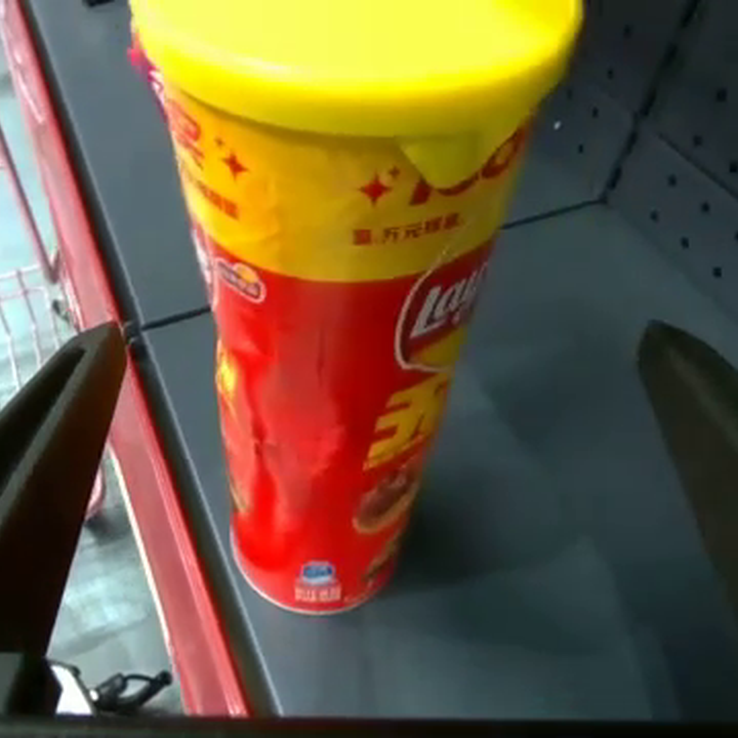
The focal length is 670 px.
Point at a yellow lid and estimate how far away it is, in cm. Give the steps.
Location: (431, 72)
Opposite edges: (169, 80), (556, 80)
Size in pixels = 556 − 169 = 387 px
Actual size ≈ 5.4 cm
Distance = focal length × actual size / size in pixels = 670 × 5.4 / 387 = 9.3 cm
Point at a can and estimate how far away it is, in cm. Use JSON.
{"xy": [349, 208], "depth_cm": 10.0}
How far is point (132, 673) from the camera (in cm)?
102.8
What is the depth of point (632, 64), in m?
0.369
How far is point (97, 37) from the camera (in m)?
0.511
